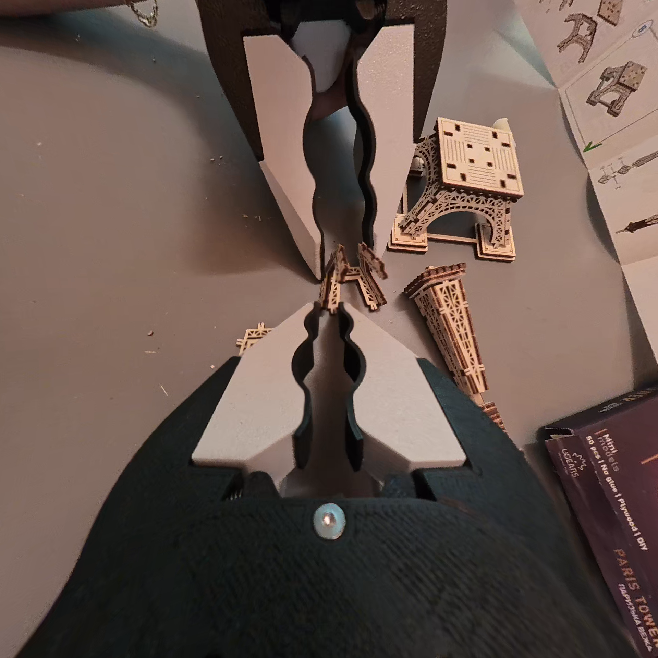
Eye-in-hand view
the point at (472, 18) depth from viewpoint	25 cm
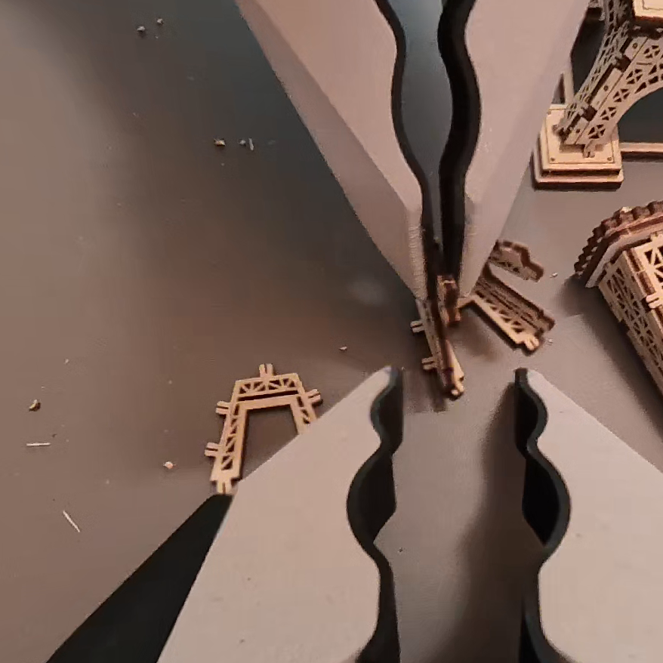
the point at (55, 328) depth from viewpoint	17 cm
